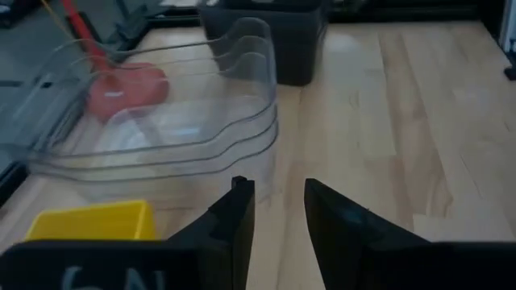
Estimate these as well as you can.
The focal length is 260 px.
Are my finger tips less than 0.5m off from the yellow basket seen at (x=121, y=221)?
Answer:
yes
